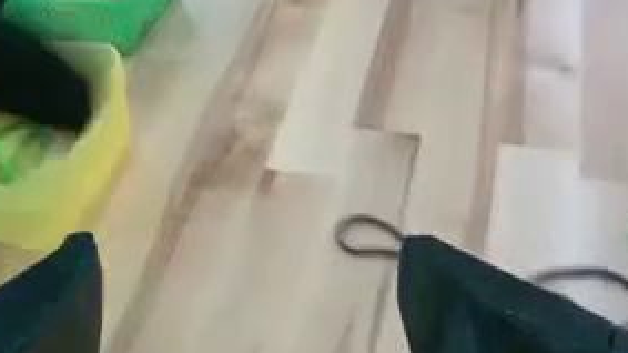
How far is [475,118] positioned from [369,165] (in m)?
0.075

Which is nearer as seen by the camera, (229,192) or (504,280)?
(504,280)

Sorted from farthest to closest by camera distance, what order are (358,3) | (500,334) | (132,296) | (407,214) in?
(358,3) → (407,214) → (132,296) → (500,334)

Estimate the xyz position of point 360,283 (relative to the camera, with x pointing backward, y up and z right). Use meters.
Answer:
(-0.385, -0.055, 0.022)

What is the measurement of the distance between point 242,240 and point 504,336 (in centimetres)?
33.2

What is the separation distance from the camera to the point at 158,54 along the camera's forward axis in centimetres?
53.4

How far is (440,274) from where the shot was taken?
0.096 metres

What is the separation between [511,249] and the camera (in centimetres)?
39.5

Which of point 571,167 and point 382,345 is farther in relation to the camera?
point 571,167

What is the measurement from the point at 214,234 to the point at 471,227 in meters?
0.140

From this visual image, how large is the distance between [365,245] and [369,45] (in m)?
0.176

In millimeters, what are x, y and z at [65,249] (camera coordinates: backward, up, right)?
(-98, -10, -35)

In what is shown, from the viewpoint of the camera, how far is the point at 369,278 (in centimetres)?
38.7

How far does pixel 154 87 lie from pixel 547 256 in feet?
0.918

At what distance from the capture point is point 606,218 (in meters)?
0.405

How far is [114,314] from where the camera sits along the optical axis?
38.0 cm

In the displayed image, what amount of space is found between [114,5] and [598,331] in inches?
18.57

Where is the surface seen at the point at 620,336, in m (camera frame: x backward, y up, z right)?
(-0.080, -0.016, 0.031)

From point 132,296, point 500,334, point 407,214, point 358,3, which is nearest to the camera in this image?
point 500,334

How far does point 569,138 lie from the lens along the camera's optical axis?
0.445 meters

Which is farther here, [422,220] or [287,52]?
[287,52]

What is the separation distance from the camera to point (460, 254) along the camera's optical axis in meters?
0.104

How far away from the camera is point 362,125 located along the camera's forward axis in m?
0.465
